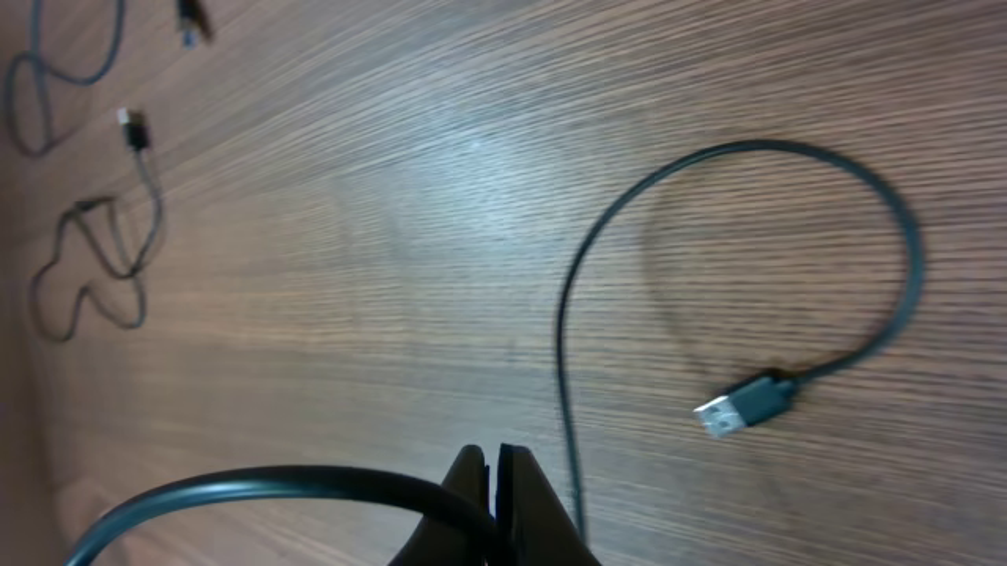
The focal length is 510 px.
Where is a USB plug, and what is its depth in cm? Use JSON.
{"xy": [752, 401], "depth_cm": 17.6}
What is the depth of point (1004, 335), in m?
0.141
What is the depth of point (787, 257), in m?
0.168
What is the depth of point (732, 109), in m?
0.171
